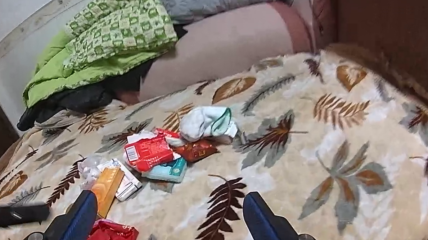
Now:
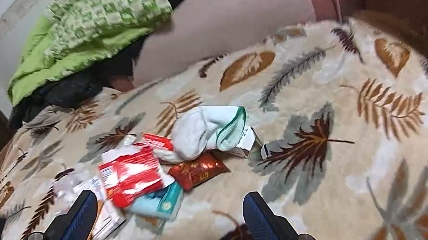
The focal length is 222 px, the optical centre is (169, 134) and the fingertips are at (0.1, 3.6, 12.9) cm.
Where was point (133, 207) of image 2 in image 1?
[151, 172]
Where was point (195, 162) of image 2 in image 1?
[196, 143]
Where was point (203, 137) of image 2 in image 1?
[202, 126]
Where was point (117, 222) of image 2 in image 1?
[136, 186]
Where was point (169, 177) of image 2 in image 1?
[177, 154]
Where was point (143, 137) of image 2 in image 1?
[156, 130]
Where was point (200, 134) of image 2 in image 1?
[200, 123]
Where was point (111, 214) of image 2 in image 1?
[131, 180]
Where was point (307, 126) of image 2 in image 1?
[274, 124]
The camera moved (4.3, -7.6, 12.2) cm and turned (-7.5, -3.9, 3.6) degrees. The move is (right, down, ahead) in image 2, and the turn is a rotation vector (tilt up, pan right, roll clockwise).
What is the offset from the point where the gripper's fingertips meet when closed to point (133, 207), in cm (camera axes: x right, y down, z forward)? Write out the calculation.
Same point in image 1: (151, 172)
Lens distortion: small
Corrected for the turn = (151, 172) rotated by (7.5, 3.9, -3.6) degrees = (168, 143)
Parallax in y = 143 - 207 = -64 px
Pixels from centre = 143 - 134 = 9 px
Depth = (focal length × move down - pixels from centre × move ahead) / parallax = (222 × (-7.6) - 9 × 12.2) / (-64) = (-1687.2 - 109.8) / (-64) = -1797 / (-64) = 28.1 cm
Right of the camera ≈ -4.8 cm
Down from the camera ≈ 9.7 cm
From the fingertips = (right, down, depth) - fingertips = (-4.8, 9.7, 28.1) - (0.1, 3.6, 12.9) = (-4.9, 6.1, 15.2) cm
Would the fingertips close on that exact spot? no
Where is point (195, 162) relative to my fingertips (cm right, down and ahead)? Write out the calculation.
Same point in image 1: (196, 143)
Lens distortion: small
Corrected for the turn = (196, 143) rotated by (7.5, 3.9, -3.6) degrees = (211, 112)
Parallax in y = 112 - 162 = -50 px
Pixels from centre = 112 - 134 = -22 px
Depth = (focal length × move down - pixels from centre × move ahead) / parallax = (222 × (-7.6) - (-22) × 12.2) / (-50) = (-1687.2 - (-268.4)) / (-50) = -1418.8 / (-50) = 28.4 cm
Right of the camera = (x - centre x) × depth / focal length = (195 - 169) × 28.4 / 222 = 3.3 cm
Down from the camera = (y - centre y) × depth / focal length = (162 - 134) × 28.4 / 222 = 3.6 cm
From the fingertips = (right, down, depth) - fingertips = (3.3, 3.6, 28.4) - (0.1, 3.6, 12.9) = (3.2, 0.0, 15.5) cm
Would the fingertips close on that exact spot? no
